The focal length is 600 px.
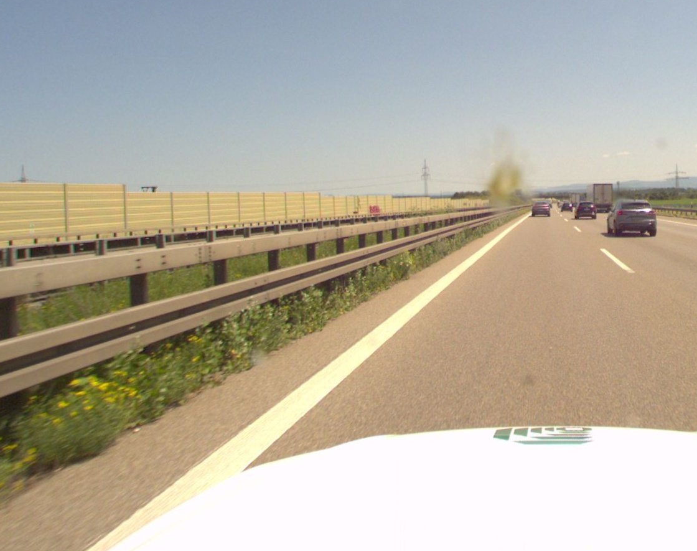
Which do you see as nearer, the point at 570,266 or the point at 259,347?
the point at 259,347

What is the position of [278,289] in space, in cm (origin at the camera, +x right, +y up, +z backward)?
(-72, -15, -784)

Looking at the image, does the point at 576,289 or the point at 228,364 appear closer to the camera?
the point at 228,364

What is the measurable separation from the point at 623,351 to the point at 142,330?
13.9 feet

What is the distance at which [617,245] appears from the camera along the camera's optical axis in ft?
60.3

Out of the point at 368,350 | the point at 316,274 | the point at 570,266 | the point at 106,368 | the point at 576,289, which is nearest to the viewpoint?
the point at 106,368

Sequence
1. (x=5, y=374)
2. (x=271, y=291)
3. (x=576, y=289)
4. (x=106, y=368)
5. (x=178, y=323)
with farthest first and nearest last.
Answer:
(x=576, y=289), (x=271, y=291), (x=178, y=323), (x=106, y=368), (x=5, y=374)

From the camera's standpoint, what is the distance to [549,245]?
64.9ft

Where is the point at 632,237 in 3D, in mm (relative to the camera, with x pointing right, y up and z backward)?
(11353, 1322, -22450)

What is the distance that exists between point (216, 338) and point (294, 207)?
213 ft

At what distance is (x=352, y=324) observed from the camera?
8124 mm

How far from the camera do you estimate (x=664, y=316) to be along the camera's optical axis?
711 centimetres

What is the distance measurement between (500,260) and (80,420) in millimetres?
12201

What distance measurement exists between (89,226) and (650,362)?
42.3m

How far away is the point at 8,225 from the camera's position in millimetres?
38087

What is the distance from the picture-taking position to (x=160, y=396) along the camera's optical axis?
5269 mm

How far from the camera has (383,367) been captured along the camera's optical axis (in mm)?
5928

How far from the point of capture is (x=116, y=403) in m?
4.64

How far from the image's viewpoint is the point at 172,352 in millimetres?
5381

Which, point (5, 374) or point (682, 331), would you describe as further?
point (682, 331)

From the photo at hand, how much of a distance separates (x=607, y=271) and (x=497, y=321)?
5.68 metres

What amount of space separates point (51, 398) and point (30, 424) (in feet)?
0.80

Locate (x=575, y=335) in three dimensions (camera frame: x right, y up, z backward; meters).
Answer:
(2.53, -0.71, -6.49)
